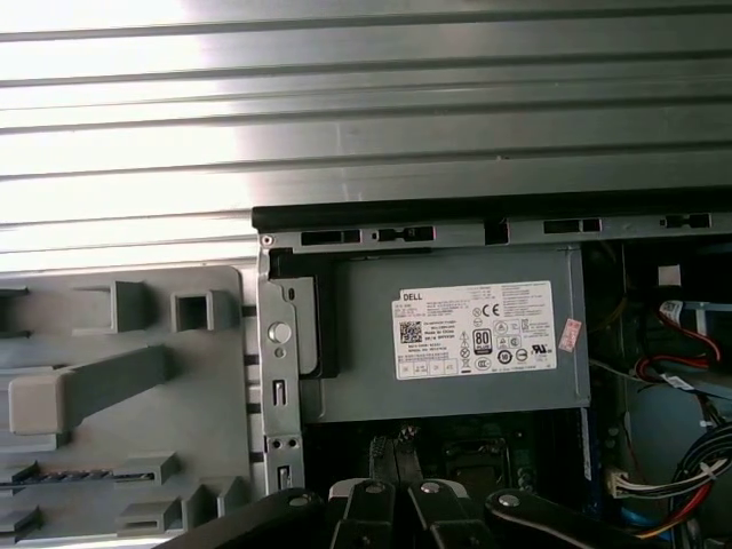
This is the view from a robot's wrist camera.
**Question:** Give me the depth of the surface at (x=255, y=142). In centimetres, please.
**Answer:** 37.5 centimetres

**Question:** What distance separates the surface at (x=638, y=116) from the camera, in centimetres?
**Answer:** 38.0 centimetres

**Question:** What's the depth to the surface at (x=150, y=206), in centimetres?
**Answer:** 37.3 centimetres

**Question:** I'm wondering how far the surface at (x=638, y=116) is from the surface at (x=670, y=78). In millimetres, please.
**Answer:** 43 millimetres

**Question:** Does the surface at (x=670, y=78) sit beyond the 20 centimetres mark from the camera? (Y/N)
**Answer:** Y

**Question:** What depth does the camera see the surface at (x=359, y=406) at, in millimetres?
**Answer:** 214 millimetres

